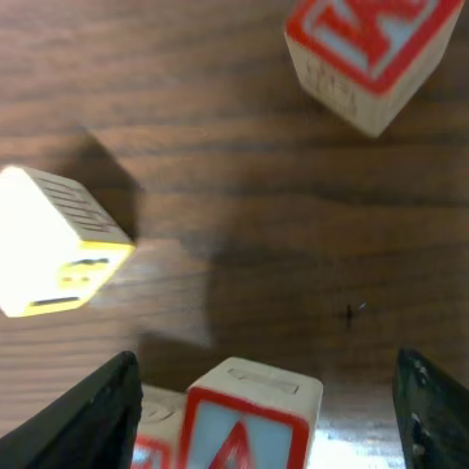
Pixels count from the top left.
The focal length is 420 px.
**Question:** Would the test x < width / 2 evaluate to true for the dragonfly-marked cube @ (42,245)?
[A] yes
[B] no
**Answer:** A

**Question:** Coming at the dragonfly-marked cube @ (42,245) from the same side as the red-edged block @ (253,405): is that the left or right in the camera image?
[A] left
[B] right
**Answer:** B

